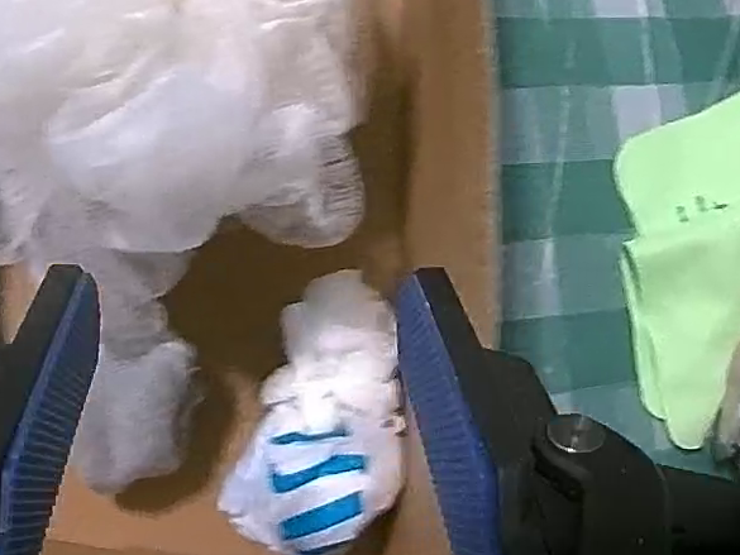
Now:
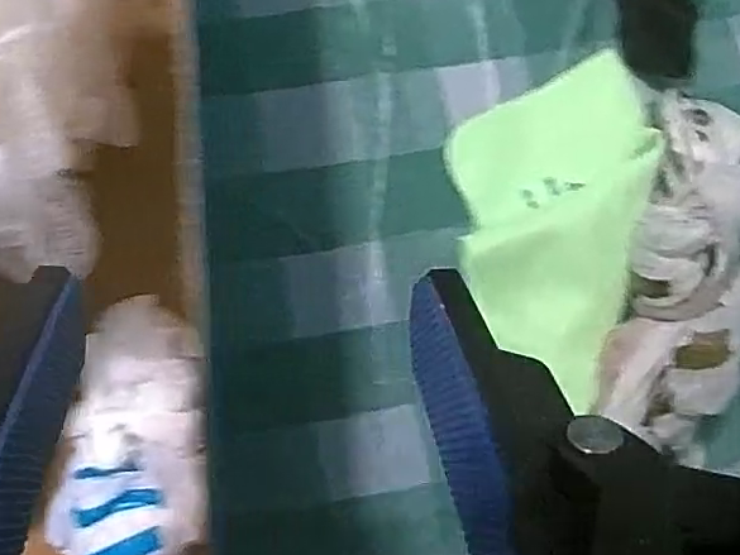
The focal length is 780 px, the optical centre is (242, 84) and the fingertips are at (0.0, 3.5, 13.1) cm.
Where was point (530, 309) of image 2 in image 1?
[678, 313]
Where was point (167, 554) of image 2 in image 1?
[363, 520]
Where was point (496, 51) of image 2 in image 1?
[659, 76]
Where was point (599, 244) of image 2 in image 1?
[739, 259]
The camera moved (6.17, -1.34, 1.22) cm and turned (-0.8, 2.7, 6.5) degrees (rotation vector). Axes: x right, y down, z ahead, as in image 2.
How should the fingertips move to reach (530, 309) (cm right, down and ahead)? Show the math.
Match in image 1: (678, 313)
Lens distortion: too large to triangulate
Depth by eye ≈ 24.8 cm
Right of the camera ≈ 9.9 cm
Down from the camera ≈ 7.8 cm
Offset = (right, down, depth) − fingertips = (9.9, 7.8, 24.8) − (0.0, 3.5, 13.1) = (9.9, 4.3, 11.7) cm
Between the fingers? no
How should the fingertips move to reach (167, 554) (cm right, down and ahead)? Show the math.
Match in image 1: (363, 520)
Lens distortion: too large to triangulate
Depth by eye ≈ 19.3 cm
Right of the camera ≈ -2.1 cm
Down from the camera ≈ 13.4 cm
Offset = (right, down, depth) − fingertips = (-2.1, 13.4, 19.3) − (0.0, 3.5, 13.1) = (-2.1, 9.9, 6.2) cm
Between the fingers? no
